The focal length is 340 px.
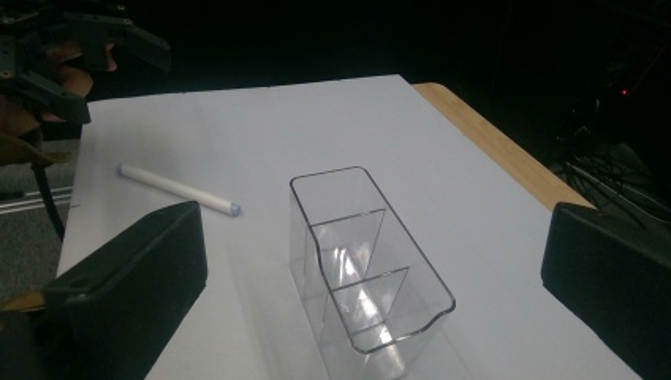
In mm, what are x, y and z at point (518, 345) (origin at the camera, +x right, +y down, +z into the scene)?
(153, 129, 284)

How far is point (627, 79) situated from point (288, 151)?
6.318 feet

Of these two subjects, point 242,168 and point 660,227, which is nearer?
point 242,168

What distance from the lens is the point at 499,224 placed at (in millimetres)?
387

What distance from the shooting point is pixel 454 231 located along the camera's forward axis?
14.64 inches

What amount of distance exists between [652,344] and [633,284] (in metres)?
0.011

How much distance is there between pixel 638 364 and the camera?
64mm

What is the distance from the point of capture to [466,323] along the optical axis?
0.293 metres

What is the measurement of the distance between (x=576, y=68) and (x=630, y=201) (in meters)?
0.724

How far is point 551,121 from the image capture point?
148.8 centimetres

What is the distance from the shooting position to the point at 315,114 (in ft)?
1.682

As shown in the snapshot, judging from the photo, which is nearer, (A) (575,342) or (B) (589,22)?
(A) (575,342)

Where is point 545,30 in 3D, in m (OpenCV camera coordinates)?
(0.839, -0.637, 1.354)

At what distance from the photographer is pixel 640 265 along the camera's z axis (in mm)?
62

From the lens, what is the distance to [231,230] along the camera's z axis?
337mm

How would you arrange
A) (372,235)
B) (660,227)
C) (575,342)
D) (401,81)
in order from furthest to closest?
(660,227) > (401,81) > (575,342) > (372,235)

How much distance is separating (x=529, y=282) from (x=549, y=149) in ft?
5.153

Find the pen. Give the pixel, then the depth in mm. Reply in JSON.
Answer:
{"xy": [178, 189], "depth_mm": 355}
